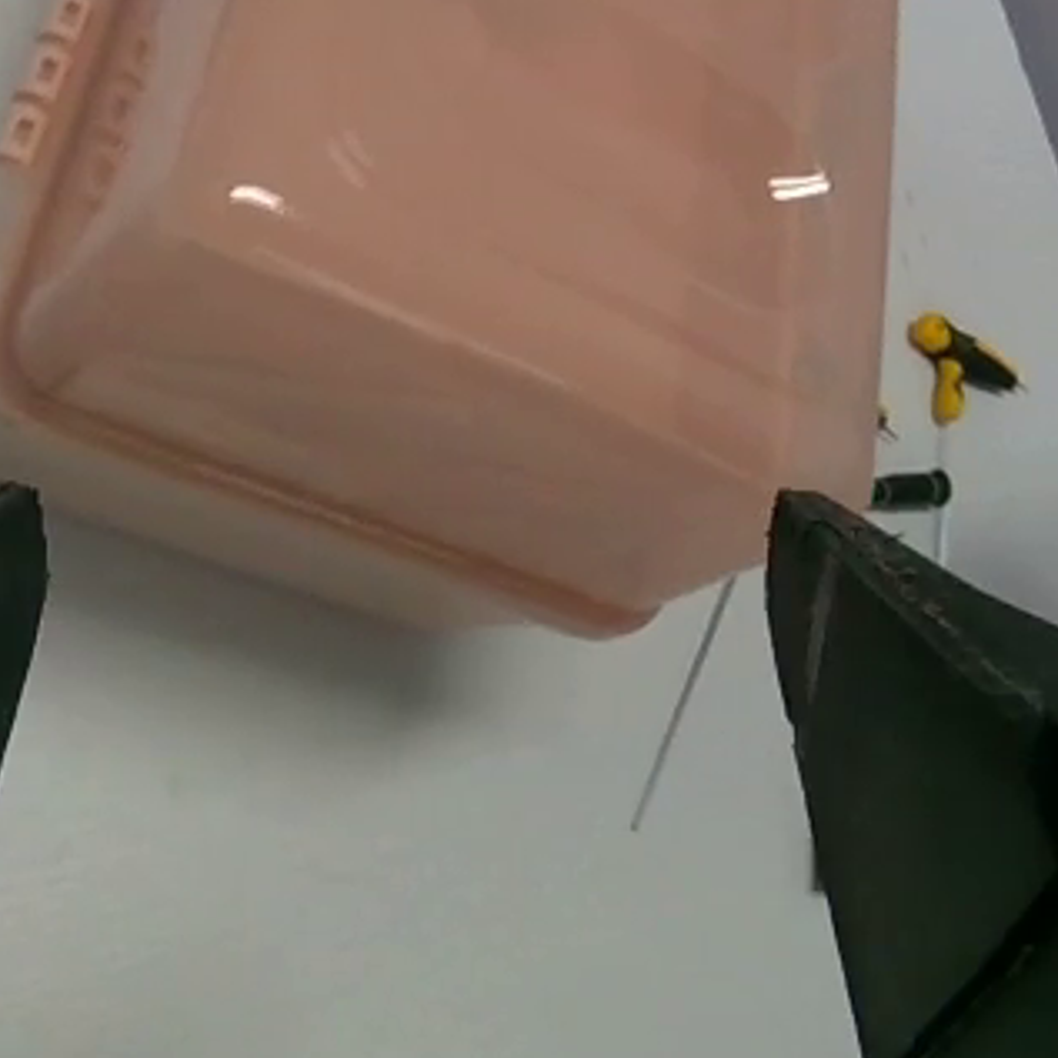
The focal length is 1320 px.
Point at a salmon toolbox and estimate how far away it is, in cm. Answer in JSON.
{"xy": [472, 125], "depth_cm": 30.0}
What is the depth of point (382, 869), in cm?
44.8
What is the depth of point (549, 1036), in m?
0.464
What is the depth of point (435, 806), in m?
0.466
